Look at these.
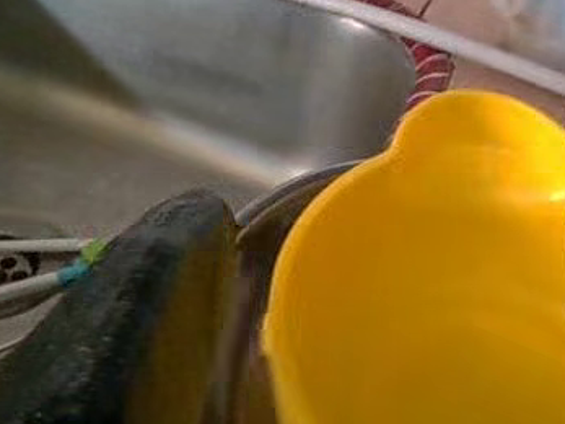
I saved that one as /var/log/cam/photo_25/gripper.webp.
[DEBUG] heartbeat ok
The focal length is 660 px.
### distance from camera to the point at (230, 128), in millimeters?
~446 mm

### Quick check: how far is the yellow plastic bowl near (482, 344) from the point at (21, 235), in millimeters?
~320 mm

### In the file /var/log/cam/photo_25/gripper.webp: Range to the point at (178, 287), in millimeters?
~74 mm

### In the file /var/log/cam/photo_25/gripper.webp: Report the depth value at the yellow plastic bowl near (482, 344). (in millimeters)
~169 mm

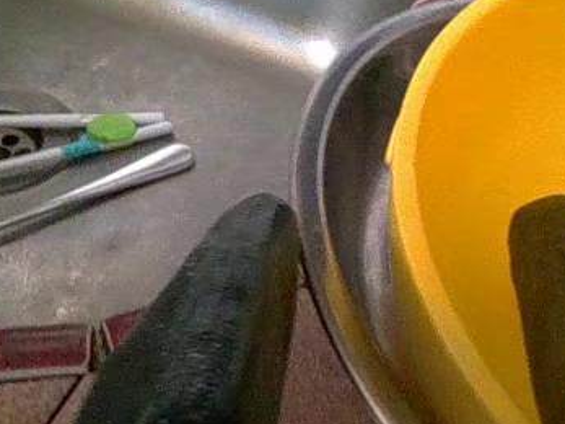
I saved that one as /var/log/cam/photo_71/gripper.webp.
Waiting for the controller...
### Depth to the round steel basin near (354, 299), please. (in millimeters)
~115 mm

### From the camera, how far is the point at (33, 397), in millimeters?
~118 mm

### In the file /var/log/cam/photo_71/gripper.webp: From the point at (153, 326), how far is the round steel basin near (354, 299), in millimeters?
~51 mm

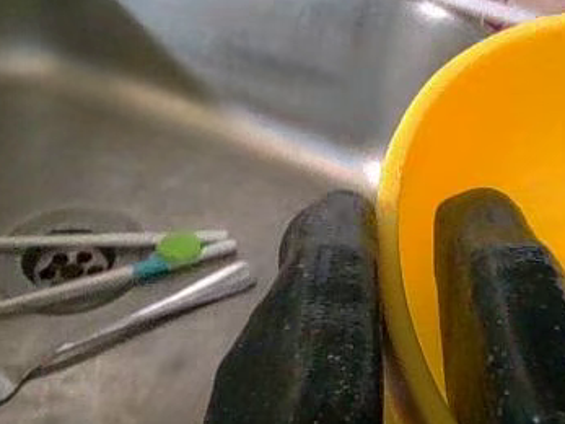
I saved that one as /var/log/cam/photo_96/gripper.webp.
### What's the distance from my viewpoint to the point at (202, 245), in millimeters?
~395 mm

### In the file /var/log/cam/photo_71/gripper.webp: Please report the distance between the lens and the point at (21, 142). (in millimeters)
~372 mm

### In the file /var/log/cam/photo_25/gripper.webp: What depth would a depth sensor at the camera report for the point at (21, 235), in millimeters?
~412 mm

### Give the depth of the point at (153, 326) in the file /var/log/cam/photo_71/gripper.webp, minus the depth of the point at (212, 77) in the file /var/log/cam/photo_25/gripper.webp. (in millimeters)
-358 mm

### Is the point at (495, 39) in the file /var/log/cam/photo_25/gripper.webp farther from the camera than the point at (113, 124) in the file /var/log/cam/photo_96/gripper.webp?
no

